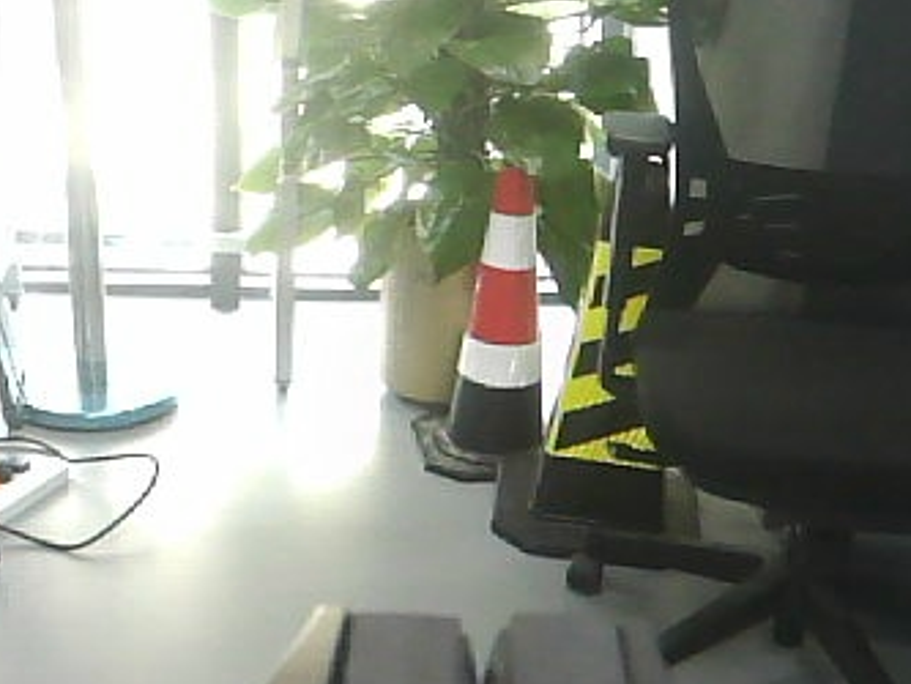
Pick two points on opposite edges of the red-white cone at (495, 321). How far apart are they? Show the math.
Real span: about 45.2 cm
Opposite edges: (495, 181), (495, 455)
Apparent span = 455 - 181 = 274 px
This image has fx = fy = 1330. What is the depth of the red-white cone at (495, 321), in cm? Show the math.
Depth = focal length * real span / apparent span = 1330 * 45.2 / 274 = 219.4 cm
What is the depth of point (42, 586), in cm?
181.0
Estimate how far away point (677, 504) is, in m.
2.04
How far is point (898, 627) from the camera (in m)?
1.87
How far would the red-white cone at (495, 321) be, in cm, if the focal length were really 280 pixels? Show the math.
Depth = focal length * real span / apparent span = 280 * 45.2 / 274 = 46.2 cm
